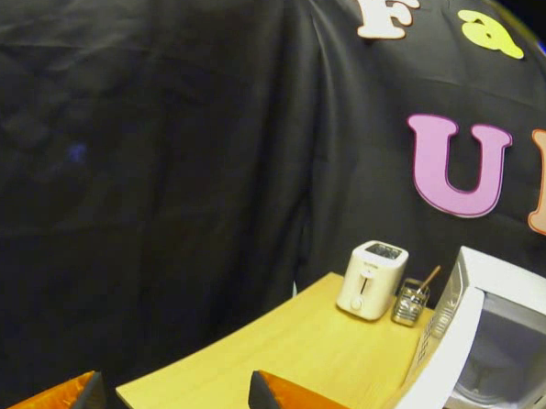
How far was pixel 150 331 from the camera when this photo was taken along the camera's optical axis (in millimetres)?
546

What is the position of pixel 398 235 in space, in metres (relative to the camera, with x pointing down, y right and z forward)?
(0.088, 0.398, 0.854)

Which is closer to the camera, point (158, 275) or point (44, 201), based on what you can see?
point (44, 201)

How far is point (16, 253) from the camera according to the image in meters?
0.32

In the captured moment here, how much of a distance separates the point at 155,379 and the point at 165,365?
33.2 centimetres

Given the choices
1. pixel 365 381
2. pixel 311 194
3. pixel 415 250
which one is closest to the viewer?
pixel 365 381

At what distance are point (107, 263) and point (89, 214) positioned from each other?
0.11 meters

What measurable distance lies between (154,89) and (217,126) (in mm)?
176

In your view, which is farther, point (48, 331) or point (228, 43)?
point (228, 43)

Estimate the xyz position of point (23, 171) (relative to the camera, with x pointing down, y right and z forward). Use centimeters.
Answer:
(-7.6, -36.7, 32.5)

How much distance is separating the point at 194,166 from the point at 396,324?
2.077 ft

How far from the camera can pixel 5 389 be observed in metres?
0.27

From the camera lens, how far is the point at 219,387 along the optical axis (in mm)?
344

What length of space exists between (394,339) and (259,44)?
90.7 centimetres

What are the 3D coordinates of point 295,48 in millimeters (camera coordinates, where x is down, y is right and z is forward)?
(-622, 130, 904)

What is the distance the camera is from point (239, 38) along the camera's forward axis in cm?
67.6

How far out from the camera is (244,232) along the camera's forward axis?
77.2cm

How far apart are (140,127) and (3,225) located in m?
0.31

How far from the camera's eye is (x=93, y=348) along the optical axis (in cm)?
43.1

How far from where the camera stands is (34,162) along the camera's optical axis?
339mm

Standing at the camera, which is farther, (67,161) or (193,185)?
(193,185)

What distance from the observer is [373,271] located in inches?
24.69

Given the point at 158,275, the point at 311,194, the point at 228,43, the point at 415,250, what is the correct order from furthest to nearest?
the point at 311,194 > the point at 415,250 > the point at 228,43 > the point at 158,275
